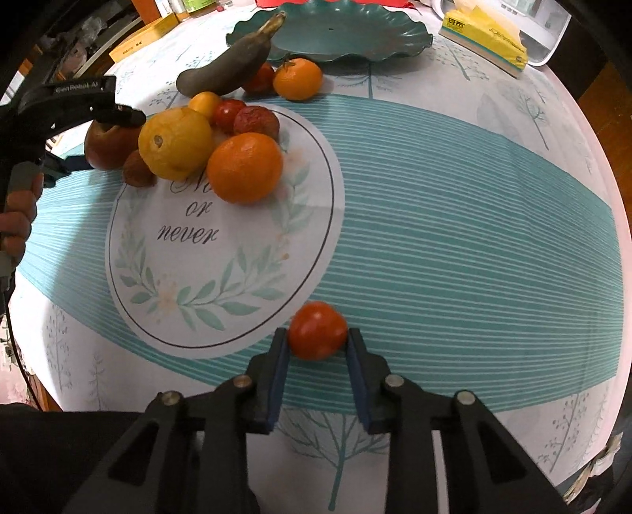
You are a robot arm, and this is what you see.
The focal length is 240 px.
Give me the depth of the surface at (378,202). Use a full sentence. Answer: The surface at (378,202) lies at roughly 0.144 meters from the camera.
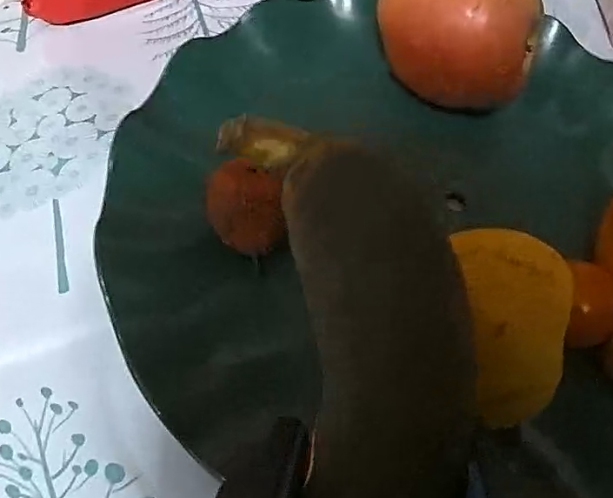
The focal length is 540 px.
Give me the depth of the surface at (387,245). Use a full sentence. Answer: The surface at (387,245) lies at roughly 0.103 meters from the camera.
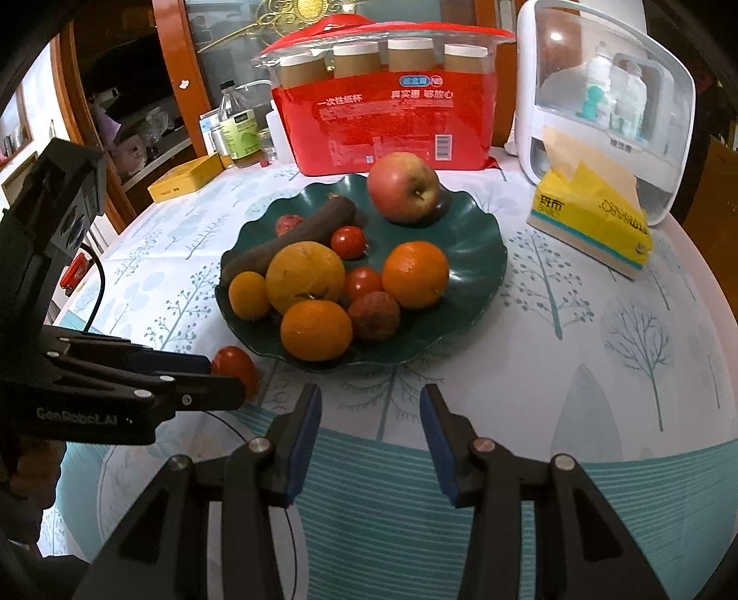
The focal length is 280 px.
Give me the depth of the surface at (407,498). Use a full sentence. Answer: The surface at (407,498) lies at roughly 0.126 meters from the camera.
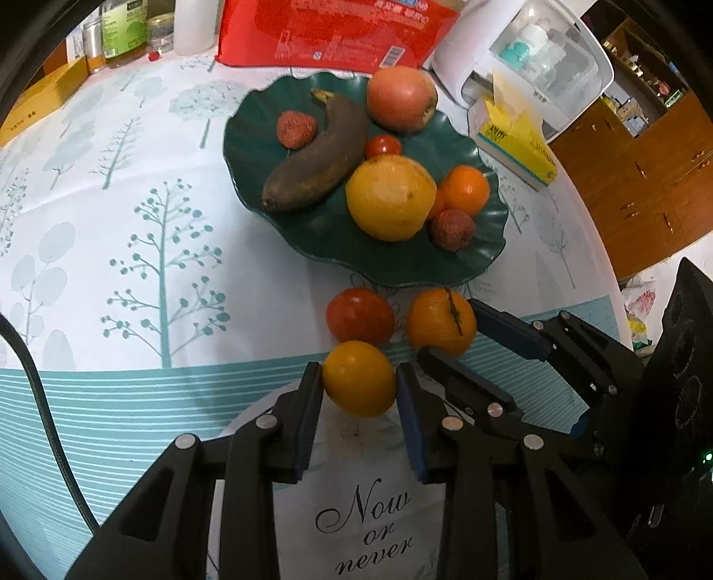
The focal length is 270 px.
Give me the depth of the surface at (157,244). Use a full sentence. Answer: The surface at (157,244) lies at roughly 0.135 meters from the camera.
